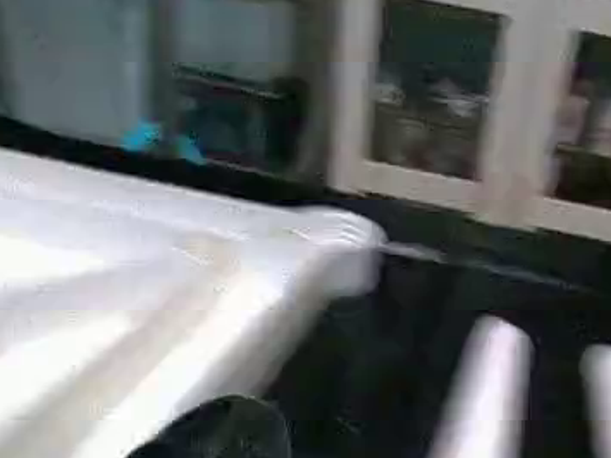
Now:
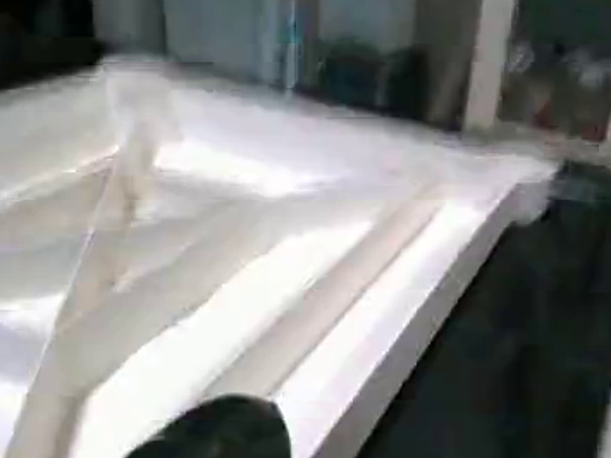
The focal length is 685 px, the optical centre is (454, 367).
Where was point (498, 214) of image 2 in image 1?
[299, 297]
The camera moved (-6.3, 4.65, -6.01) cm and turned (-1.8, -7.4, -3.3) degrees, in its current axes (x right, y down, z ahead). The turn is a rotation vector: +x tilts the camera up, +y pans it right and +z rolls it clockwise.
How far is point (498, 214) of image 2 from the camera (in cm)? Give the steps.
Same point in image 1: (299, 297)
Lens distortion: small
With the camera's turn undone = (299, 297) rotated by (1.8, 7.4, 3.3) degrees = (394, 271)
Parallax in x = 394 - 498 = -104 px
Pixels from centre = 394 - 454 = -60 px
Depth = (focal length · move right - pixels from centre · move ahead) / parallax = (685 · (-6.3) - (-60) · (-6.01)) / (-104) = (-4315.5 - 360.6) / (-104) = -4676.1 / (-104) = 45.0 cm
